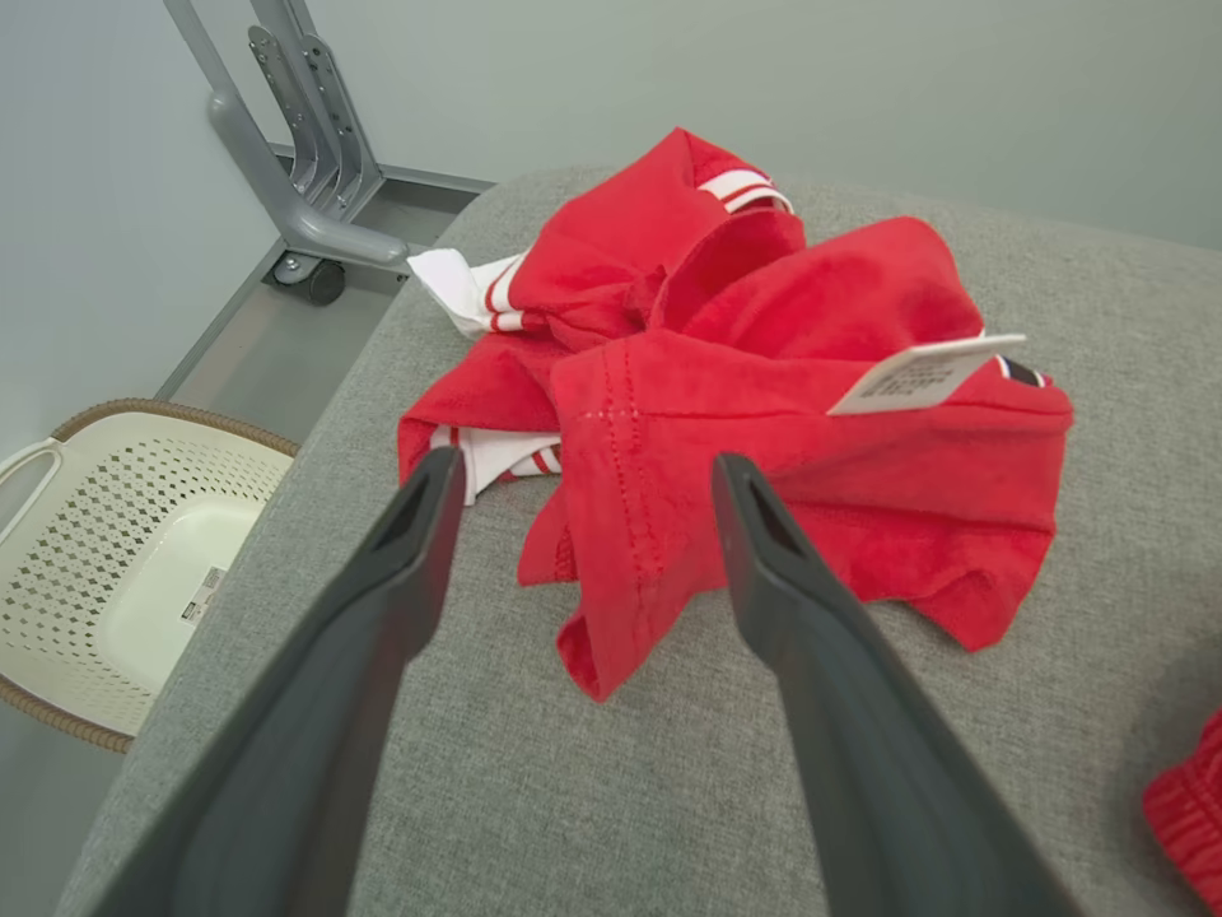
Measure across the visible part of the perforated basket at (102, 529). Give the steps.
Actual span: about 25.6 cm
Opposite edges: (5, 700), (173, 405)
Span in the image = sqrt((173 - 5)^2 + (700 - 405)^2) = 339 px
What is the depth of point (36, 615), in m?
0.522
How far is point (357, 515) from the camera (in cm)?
21.7
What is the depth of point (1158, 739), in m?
0.151
